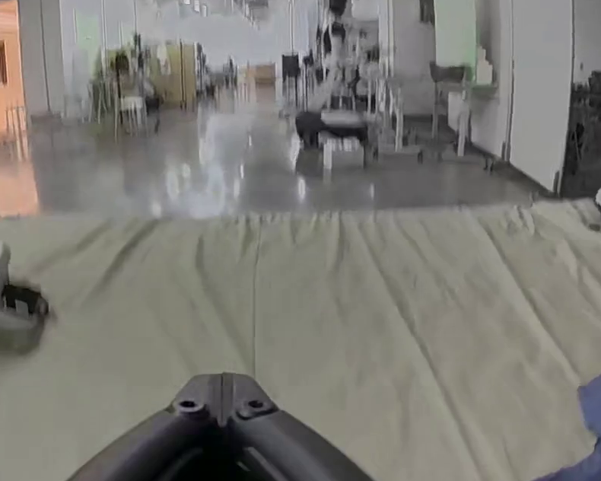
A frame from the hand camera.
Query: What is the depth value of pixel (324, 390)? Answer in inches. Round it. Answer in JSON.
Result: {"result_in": 18}
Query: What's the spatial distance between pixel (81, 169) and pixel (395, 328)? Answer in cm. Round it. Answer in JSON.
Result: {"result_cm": 377}
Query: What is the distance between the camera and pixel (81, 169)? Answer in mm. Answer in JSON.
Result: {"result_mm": 3599}
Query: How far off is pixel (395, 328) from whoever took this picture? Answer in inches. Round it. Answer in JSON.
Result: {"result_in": 23}
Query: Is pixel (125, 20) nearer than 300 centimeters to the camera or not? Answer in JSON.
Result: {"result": false}
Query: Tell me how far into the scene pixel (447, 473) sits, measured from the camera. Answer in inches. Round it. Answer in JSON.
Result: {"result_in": 14}
